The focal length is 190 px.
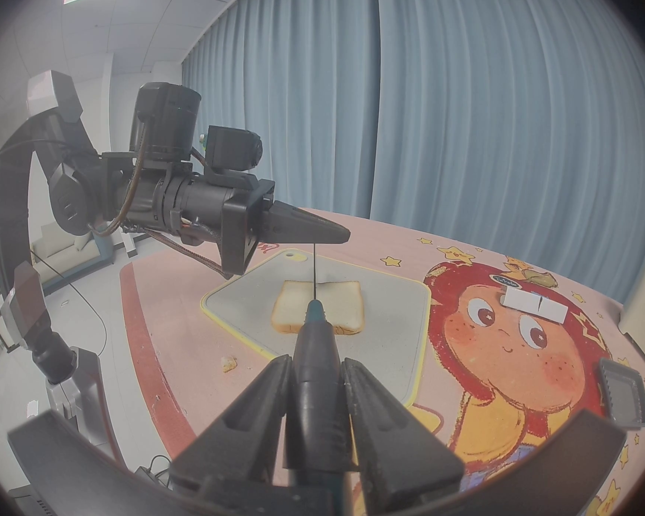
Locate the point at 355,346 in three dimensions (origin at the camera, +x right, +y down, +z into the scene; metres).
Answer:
(0.031, 0.082, 0.170)

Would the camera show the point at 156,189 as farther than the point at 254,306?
No

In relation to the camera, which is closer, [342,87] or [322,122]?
[342,87]

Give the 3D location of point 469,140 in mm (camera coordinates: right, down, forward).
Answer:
(633, -505, 630)

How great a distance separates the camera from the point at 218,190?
0.124 meters

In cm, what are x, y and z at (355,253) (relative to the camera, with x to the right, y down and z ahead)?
(6.0, -0.7, 35.3)

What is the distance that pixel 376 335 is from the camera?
0.180 metres

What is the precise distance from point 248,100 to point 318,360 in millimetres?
1875

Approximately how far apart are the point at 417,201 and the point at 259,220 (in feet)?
3.038

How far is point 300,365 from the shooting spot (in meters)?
0.079

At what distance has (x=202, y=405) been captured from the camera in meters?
0.111

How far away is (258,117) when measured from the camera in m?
1.267

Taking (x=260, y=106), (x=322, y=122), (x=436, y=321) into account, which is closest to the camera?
(x=436, y=321)

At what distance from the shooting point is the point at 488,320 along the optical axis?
0.623 ft

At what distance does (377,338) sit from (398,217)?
90.5 cm

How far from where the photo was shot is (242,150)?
11.7cm

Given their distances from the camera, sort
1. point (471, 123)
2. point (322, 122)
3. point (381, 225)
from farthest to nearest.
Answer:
1. point (322, 122)
2. point (471, 123)
3. point (381, 225)

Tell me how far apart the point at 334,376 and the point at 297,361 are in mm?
18

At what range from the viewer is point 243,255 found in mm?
115

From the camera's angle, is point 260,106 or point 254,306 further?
point 260,106

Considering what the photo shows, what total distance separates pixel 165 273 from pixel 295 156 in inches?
48.01

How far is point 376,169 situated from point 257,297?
2.934 ft

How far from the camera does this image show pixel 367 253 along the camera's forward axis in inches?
13.93
